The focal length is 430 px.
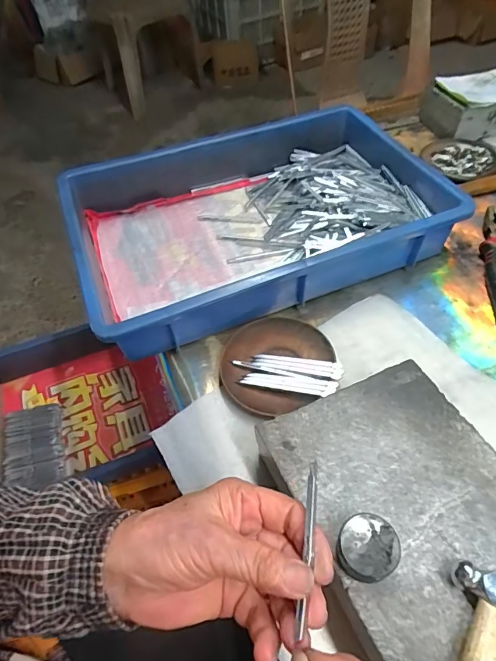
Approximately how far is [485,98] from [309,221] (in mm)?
359

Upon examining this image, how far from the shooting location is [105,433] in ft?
2.362

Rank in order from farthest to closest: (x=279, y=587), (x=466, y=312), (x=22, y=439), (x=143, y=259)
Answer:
(x=22, y=439), (x=143, y=259), (x=466, y=312), (x=279, y=587)

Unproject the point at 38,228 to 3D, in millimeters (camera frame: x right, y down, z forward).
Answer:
(-713, -345, 1457)

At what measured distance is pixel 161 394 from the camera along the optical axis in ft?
2.480

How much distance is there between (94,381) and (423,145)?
2.260 feet

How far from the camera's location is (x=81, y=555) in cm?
23.3

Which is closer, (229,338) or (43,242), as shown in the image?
(229,338)

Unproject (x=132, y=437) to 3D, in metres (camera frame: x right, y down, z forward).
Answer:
(-0.191, 0.178, 0.709)

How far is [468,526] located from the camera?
0.967ft

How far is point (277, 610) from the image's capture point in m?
0.236

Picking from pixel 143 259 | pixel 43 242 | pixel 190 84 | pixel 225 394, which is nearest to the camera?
pixel 225 394

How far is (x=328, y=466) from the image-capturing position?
0.326 meters

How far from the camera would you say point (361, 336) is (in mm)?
464

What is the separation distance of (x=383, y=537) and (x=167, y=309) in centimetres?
26.1

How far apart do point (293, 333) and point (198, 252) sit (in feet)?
0.584

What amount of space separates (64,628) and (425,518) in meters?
0.236

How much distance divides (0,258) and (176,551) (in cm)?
158.0

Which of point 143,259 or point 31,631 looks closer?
point 31,631

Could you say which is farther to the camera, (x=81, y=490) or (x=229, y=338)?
(x=229, y=338)

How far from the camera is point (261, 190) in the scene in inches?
24.04

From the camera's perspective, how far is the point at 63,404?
0.762m

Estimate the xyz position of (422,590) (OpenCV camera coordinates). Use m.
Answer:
(0.112, 0.166, 0.274)
